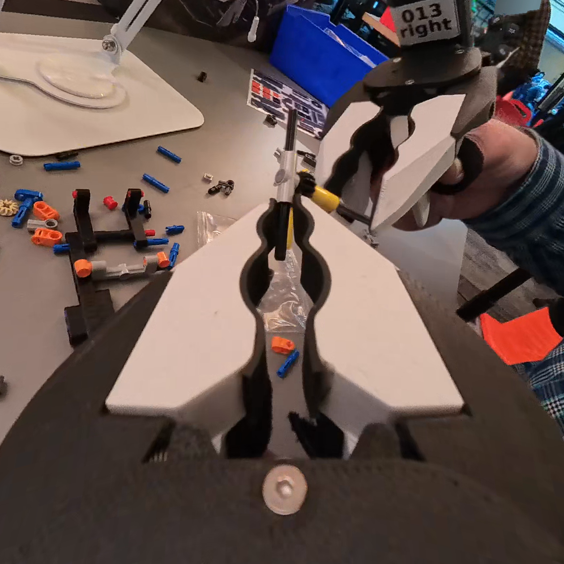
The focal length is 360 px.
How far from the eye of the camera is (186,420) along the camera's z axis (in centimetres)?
6.6

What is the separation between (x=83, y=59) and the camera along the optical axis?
0.352m

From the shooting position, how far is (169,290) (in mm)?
90

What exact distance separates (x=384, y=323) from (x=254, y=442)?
0.162 m

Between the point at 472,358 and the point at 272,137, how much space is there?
45.0 centimetres

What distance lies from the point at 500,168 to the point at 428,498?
26.8 centimetres

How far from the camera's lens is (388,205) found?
0.160m

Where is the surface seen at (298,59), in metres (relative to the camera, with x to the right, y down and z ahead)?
(0.031, -0.416, 0.620)

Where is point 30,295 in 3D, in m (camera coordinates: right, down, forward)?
(-0.141, 0.006, 0.207)

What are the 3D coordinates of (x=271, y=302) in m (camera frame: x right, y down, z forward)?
(-0.008, 0.014, 0.287)

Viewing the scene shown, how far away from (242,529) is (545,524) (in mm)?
41

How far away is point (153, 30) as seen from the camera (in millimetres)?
499

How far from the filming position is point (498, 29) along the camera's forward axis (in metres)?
1.674

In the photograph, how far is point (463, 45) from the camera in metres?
0.215

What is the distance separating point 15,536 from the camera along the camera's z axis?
5.3 centimetres

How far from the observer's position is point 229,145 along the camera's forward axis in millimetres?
400
